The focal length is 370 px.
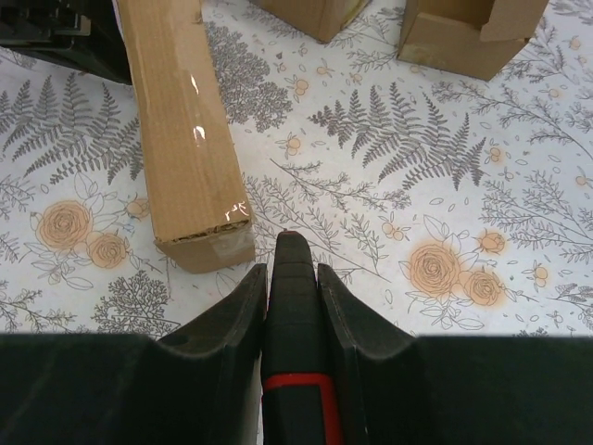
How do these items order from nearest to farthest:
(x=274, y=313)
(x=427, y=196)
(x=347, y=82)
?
1. (x=274, y=313)
2. (x=427, y=196)
3. (x=347, y=82)

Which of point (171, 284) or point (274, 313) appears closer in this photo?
point (274, 313)

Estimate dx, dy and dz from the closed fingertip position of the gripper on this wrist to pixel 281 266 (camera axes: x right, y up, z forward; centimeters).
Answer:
(-0.5, 0.4, -0.8)

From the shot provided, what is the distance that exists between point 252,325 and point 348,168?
0.234m

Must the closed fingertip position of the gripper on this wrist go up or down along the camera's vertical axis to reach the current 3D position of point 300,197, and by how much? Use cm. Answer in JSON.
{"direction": "up", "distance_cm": 4.2}

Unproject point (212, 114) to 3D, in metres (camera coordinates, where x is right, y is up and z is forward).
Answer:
(-0.047, 0.063, 0.204)

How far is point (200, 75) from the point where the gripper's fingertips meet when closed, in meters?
0.134

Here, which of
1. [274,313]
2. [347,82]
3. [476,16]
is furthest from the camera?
[476,16]

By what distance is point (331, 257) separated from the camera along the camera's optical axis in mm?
285

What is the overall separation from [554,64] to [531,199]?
0.151 m

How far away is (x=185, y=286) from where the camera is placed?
0.272 metres

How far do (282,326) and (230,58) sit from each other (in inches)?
11.68

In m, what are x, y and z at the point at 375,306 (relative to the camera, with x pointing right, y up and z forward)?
(0.060, -0.060, 0.276)

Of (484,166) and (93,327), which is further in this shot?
(484,166)

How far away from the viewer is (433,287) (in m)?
0.282

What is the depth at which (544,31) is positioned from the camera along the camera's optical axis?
14.26 inches

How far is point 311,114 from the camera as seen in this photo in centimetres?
31.9

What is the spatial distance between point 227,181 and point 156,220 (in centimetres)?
4.2

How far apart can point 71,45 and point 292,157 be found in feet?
0.550

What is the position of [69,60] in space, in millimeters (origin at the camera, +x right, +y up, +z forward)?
(-158, 115, 250)

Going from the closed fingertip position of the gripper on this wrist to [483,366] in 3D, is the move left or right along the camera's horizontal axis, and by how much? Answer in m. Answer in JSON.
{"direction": "right", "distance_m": 0.018}

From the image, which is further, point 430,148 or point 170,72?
point 430,148

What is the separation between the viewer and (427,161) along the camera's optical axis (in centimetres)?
31.3

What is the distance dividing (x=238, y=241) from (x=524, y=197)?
25.0 centimetres

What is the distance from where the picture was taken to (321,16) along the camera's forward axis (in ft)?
1.029

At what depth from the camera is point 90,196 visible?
0.287m

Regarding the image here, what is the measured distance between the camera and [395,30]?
35.1 cm
